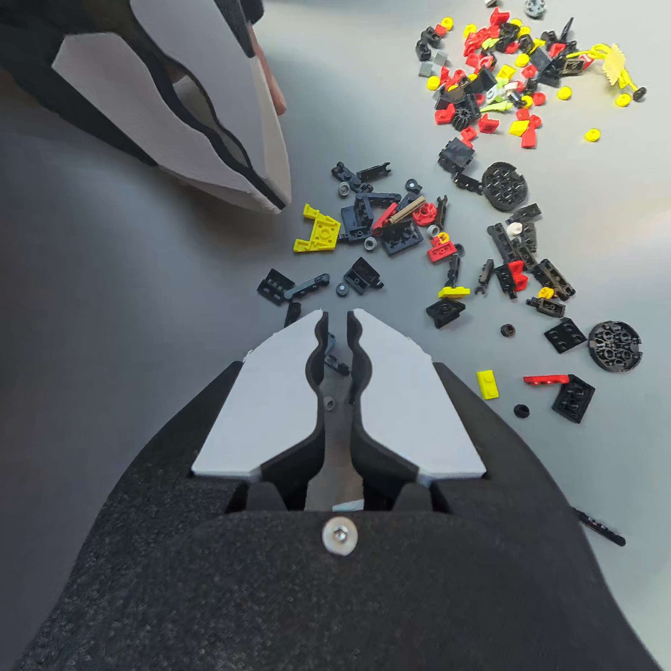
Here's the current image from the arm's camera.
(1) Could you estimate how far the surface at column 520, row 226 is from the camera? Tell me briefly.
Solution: The surface at column 520, row 226 sits about 0.184 m away.
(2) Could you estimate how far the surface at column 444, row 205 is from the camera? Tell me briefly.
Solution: The surface at column 444, row 205 sits about 0.185 m away.
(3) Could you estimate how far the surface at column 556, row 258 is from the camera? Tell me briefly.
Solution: The surface at column 556, row 258 sits about 0.188 m away.
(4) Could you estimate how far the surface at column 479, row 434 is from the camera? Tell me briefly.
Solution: The surface at column 479, row 434 sits about 0.071 m away.
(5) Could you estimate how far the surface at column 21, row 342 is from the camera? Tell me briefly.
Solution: The surface at column 21, row 342 sits about 0.163 m away.
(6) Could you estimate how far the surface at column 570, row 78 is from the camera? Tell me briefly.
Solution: The surface at column 570, row 78 sits about 0.212 m away.
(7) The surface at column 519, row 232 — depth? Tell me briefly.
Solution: Maybe 0.186 m.
